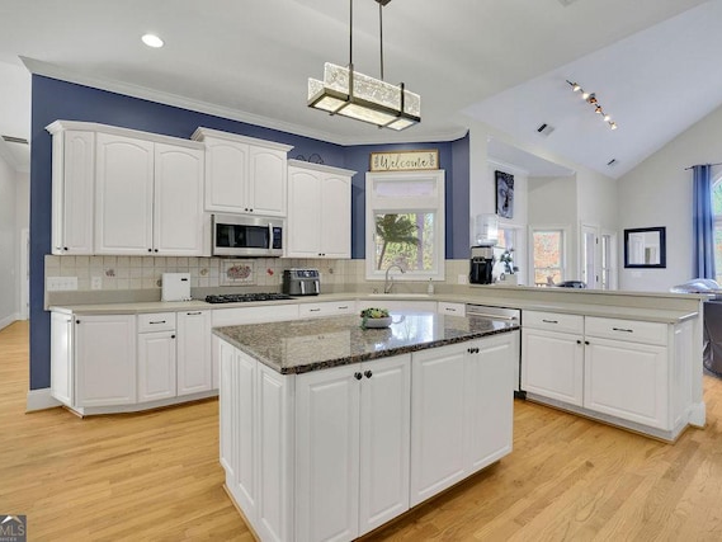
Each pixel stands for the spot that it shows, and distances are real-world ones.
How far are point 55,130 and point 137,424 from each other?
98.1 inches

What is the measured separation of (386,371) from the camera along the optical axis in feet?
5.54

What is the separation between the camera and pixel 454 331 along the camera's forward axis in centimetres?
209

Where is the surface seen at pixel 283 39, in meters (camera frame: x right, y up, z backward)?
(-0.59, 1.76, -2.87)

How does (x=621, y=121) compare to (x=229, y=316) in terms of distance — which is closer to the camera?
(x=229, y=316)

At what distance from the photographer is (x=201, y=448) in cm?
256

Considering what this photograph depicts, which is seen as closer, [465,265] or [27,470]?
[27,470]

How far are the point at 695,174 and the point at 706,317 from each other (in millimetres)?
4796

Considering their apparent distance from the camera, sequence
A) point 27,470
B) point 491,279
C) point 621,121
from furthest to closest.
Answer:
point 621,121
point 491,279
point 27,470

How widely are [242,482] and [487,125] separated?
4773mm

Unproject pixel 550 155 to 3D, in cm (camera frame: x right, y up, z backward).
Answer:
(304, 186, -620)

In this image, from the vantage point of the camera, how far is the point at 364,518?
5.33ft

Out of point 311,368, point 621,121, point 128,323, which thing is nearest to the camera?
point 311,368

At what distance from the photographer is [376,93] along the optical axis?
1911 mm

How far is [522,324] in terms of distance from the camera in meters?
3.49

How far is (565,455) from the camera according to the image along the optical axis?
8.36 feet

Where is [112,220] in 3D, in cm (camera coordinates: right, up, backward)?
(-211, 43, -316)

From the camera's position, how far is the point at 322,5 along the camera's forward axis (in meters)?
2.49

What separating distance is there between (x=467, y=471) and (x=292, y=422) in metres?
1.20

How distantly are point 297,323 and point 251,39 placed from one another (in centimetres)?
219

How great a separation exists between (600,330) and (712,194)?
22.4ft

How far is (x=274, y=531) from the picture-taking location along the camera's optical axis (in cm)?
151
